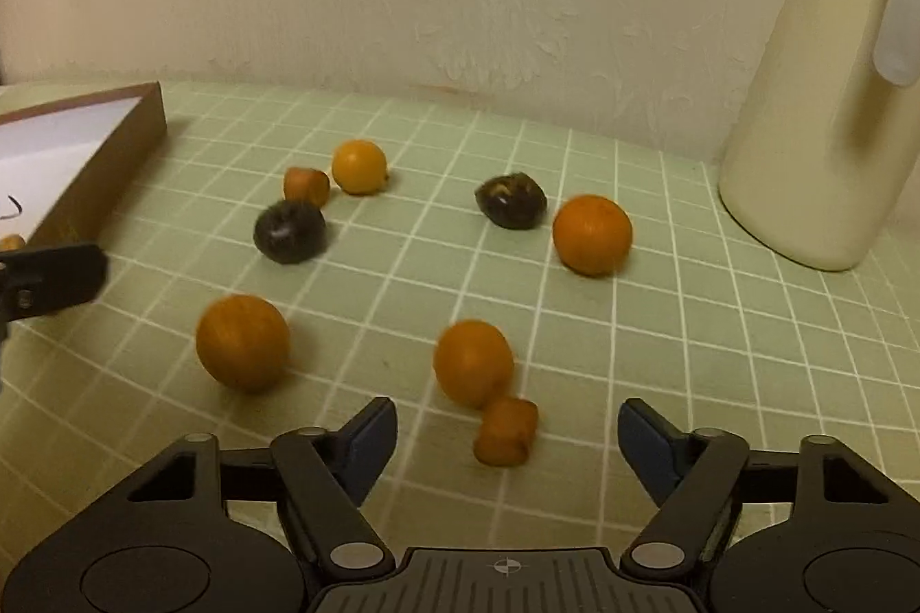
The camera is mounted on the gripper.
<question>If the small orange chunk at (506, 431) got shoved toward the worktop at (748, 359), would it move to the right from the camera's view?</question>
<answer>yes</answer>
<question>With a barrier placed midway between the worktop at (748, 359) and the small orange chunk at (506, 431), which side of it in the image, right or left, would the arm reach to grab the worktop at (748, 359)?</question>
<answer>right</answer>
